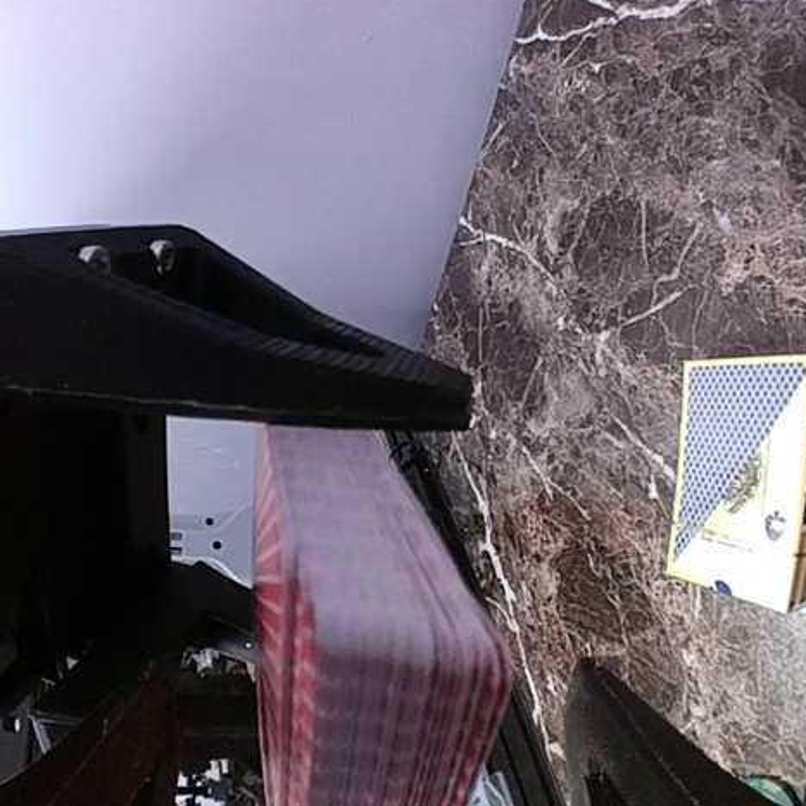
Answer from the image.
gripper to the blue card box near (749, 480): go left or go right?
right
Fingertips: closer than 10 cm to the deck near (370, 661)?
yes
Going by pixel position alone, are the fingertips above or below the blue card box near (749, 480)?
below
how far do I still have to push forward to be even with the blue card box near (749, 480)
9 cm
